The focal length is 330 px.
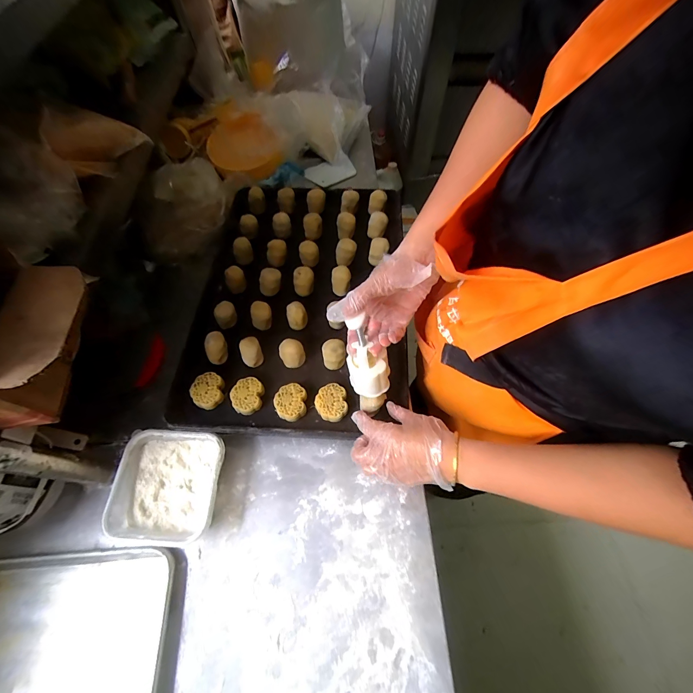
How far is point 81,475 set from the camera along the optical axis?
1.622 ft

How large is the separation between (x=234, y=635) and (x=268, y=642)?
0.05m

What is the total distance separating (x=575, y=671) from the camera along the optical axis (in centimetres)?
104.4

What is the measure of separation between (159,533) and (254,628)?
195 millimetres

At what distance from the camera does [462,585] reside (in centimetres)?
119.9

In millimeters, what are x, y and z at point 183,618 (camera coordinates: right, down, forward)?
(-235, 391, 468)

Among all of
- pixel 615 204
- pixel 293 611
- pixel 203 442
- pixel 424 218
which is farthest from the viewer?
pixel 203 442

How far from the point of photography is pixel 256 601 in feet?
1.55

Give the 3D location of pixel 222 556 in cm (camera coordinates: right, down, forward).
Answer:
(-19.2, 32.4, 50.2)

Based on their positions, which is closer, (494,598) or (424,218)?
(424,218)

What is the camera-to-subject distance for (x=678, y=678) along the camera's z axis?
1.01 metres

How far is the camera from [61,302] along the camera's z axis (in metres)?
0.34

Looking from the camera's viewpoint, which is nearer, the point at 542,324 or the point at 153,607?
the point at 542,324

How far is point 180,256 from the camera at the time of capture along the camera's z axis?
2.569ft

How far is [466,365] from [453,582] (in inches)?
46.24

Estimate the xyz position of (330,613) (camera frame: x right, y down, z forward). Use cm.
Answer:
(-2.3, 38.2, 46.6)

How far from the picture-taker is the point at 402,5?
152.7cm

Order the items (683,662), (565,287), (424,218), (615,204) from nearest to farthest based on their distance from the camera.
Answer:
(615,204), (565,287), (424,218), (683,662)

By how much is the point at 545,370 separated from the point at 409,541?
0.38 metres

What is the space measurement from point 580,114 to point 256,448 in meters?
0.58

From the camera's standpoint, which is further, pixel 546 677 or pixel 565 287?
pixel 546 677

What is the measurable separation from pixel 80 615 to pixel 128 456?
0.22m

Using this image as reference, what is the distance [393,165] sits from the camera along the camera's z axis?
1716mm
